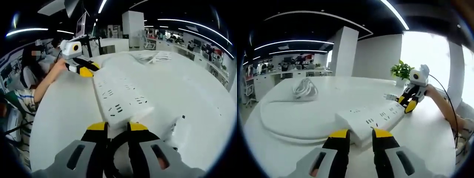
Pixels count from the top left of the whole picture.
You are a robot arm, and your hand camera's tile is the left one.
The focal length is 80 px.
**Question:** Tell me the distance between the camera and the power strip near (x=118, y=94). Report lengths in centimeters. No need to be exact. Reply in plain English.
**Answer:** About 16 centimetres from the camera.

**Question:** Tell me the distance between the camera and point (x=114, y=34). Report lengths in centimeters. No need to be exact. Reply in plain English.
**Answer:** About 427 centimetres from the camera.

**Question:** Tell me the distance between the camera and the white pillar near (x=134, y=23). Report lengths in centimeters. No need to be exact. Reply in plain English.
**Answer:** About 302 centimetres from the camera.

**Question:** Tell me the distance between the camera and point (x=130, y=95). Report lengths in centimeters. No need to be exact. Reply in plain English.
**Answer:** About 16 centimetres from the camera.

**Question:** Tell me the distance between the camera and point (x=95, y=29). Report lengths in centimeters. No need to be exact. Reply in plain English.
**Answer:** About 109 centimetres from the camera.

